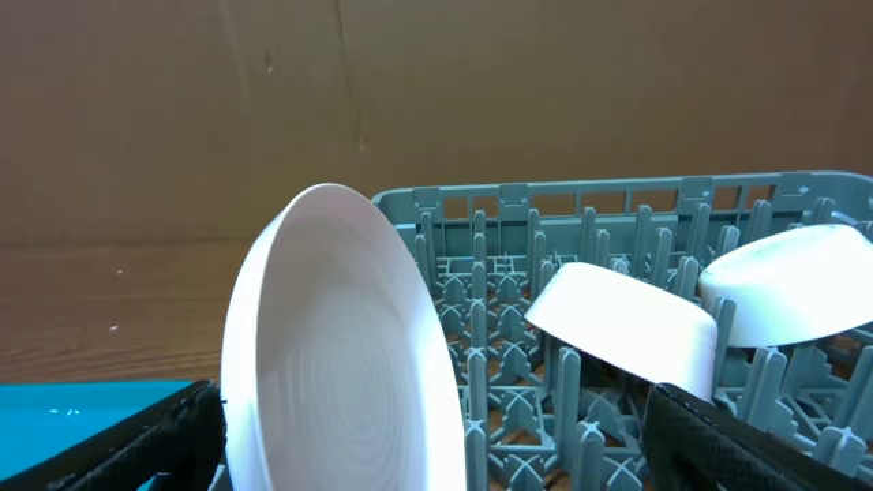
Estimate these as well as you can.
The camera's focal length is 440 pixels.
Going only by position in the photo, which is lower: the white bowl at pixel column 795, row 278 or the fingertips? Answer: The fingertips are lower in the photo.
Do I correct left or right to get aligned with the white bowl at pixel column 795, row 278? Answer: The white bowl at pixel column 795, row 278? right.
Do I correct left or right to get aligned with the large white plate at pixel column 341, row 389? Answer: The large white plate at pixel column 341, row 389? left.
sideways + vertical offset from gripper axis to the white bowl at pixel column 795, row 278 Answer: Aligning the claw with the white bowl at pixel column 795, row 278 in the end effector's frame takes 23.1 centimetres right and 6.6 centimetres down.
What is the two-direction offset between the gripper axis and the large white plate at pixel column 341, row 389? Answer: It's 4.0 centimetres left and 6.8 centimetres down in the gripper's frame.
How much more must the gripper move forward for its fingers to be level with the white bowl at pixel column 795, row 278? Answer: It's 17.5 centimetres.
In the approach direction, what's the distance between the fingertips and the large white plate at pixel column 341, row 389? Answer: 7.8 centimetres forward.
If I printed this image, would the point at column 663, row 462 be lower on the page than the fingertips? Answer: Yes.
